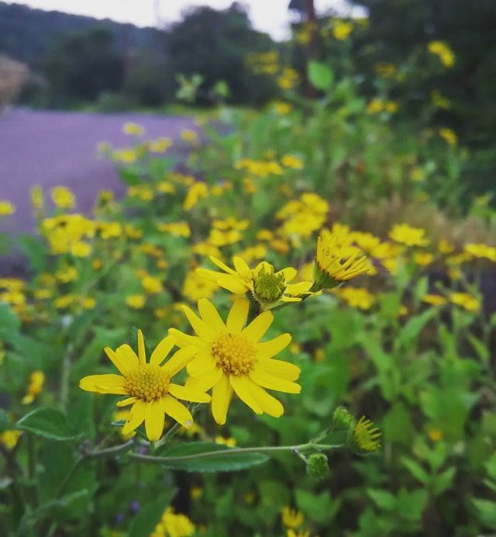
> Range to the green leaf near x=212, y=460? (Unit: m)
0.266 m
> Can the hand, opened 0.03 m, get around the flower disc florets near x=147, y=382? (yes/no)
yes
> Now find how far the flower disc florets near x=147, y=382 is from the flower head near x=237, y=358. (Unit: m)
0.024 m
> How wide is the yellow flower near x=147, y=386, for grasping purposes? (Unit: m)
0.029 m
> what depth is the flower disc florets near x=147, y=382 at
(Unit: m)
0.231 m
> Guess the length of the flower head near x=237, y=358. (Unit: m)
0.037 m
